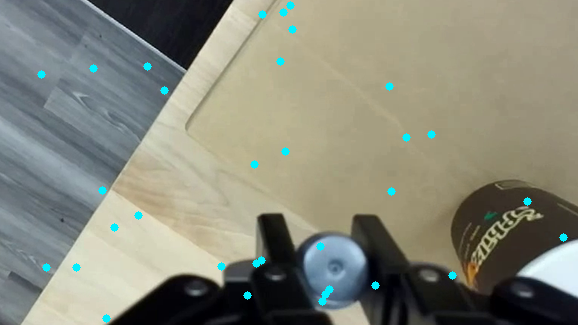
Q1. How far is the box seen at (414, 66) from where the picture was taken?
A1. 320 mm

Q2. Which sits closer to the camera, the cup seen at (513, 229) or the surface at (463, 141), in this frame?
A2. The cup seen at (513, 229)

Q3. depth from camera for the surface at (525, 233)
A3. 268 mm

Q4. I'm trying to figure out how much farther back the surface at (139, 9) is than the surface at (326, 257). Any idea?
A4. 1057 mm

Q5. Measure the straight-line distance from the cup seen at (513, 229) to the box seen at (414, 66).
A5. 102 mm

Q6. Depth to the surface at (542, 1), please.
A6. 313 mm

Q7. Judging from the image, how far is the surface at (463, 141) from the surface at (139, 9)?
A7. 1029 mm

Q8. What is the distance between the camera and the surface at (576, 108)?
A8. 331 mm

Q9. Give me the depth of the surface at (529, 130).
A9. 334 mm

